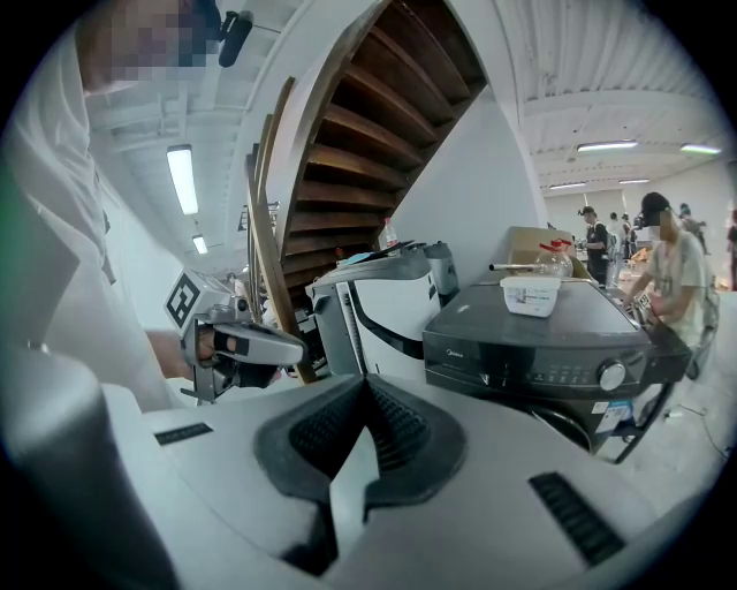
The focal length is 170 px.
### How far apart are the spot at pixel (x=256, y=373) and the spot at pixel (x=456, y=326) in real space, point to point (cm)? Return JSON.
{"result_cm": 48.7}

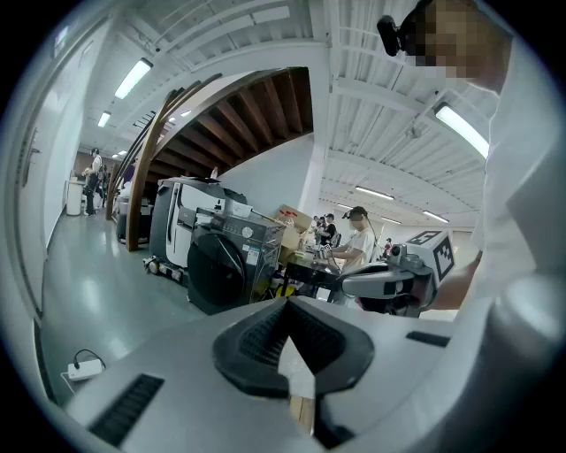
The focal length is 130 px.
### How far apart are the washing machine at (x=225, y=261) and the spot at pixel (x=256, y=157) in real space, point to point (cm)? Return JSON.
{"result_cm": 209.9}

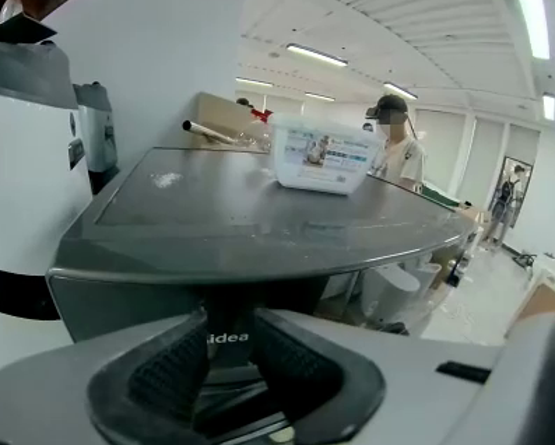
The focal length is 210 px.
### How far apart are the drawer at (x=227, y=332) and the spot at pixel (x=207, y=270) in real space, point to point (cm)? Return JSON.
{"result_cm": 5.2}

